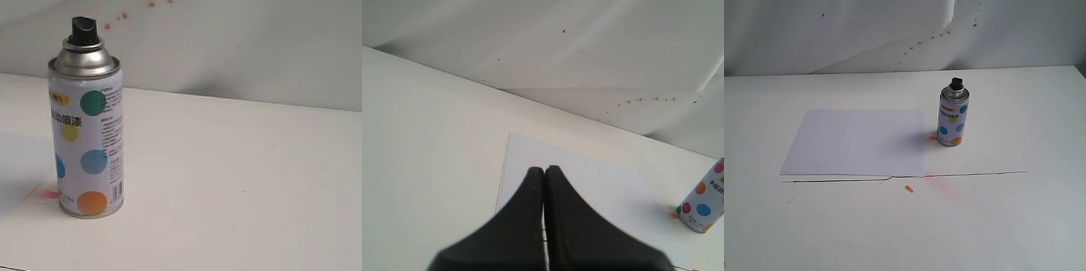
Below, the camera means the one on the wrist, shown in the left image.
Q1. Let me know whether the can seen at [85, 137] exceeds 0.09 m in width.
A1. No.

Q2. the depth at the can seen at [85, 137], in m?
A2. About 0.417 m from the camera.

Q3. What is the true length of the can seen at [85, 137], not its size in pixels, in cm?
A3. I'd put the can seen at [85, 137] at 16.8 cm.

